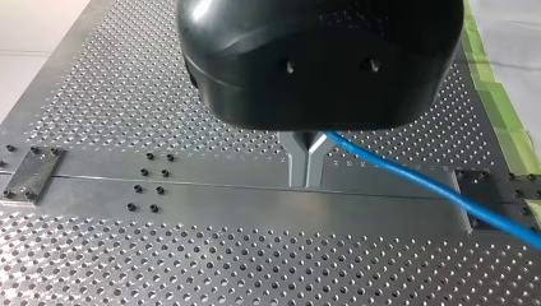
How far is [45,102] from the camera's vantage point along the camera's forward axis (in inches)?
25.61

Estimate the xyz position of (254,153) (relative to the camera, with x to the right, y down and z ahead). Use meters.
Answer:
(-0.031, -0.017, 0.584)

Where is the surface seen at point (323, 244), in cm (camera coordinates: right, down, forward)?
(6.2, 10.1, 49.4)

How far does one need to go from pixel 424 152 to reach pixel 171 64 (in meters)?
0.47

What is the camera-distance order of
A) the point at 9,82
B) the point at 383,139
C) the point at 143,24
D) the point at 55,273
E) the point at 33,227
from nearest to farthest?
the point at 55,273
the point at 33,227
the point at 383,139
the point at 9,82
the point at 143,24

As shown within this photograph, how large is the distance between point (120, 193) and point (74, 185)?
68 mm

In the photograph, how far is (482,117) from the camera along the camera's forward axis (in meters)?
0.64

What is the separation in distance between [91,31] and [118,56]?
11.4cm

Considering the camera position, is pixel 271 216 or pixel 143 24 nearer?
pixel 271 216

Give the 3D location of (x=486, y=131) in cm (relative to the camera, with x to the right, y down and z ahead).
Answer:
(33.7, -5.3, 61.9)

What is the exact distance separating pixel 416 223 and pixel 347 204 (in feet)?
0.30

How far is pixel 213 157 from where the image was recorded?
0.58m

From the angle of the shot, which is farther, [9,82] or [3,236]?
[9,82]

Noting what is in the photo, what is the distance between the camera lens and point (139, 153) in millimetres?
581

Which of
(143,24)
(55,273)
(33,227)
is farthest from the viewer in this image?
(143,24)

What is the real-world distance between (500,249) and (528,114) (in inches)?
11.30

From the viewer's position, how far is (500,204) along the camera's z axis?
53.0cm

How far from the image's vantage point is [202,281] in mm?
456

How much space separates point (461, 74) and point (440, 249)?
37.7 centimetres

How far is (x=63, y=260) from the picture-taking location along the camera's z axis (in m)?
0.47

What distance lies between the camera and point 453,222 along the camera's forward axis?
512mm

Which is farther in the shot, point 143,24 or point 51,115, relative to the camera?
point 143,24

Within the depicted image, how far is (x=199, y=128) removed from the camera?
617mm
